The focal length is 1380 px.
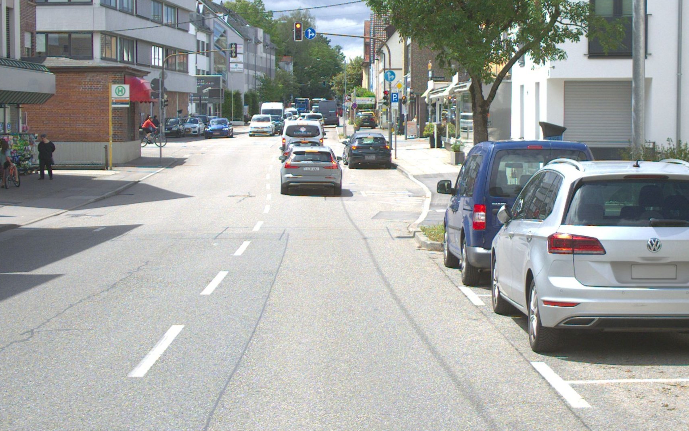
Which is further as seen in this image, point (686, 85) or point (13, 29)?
point (13, 29)

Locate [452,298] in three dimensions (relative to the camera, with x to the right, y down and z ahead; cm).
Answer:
(123, 94, 1572)

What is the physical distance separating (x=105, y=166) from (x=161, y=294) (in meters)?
41.5

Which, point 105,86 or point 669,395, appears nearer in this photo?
point 669,395

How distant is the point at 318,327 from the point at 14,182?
32.0m

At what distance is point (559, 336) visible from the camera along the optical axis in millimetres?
11187

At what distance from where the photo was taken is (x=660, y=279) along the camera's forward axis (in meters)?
10.9

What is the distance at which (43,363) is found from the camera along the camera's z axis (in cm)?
1057

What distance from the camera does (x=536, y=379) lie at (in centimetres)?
1025

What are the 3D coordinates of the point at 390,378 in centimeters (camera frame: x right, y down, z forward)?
(34, 119, 1017)

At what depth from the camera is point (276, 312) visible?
563 inches

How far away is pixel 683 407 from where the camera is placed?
9124 millimetres

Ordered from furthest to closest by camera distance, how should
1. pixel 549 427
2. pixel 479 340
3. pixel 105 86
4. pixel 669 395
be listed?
pixel 105 86, pixel 479 340, pixel 669 395, pixel 549 427

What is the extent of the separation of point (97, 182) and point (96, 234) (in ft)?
64.3

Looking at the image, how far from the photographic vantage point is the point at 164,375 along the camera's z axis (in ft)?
33.5

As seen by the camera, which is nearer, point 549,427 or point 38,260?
point 549,427

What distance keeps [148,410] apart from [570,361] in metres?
3.87

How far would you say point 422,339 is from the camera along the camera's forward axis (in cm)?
1237

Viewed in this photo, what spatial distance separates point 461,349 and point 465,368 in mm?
1059

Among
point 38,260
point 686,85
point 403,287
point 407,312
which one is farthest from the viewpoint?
point 686,85

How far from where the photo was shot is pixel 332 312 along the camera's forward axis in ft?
47.1

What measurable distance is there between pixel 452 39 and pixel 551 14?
93.1 inches

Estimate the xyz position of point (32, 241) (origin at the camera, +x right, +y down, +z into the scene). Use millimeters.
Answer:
(-5666, 475, 25115)
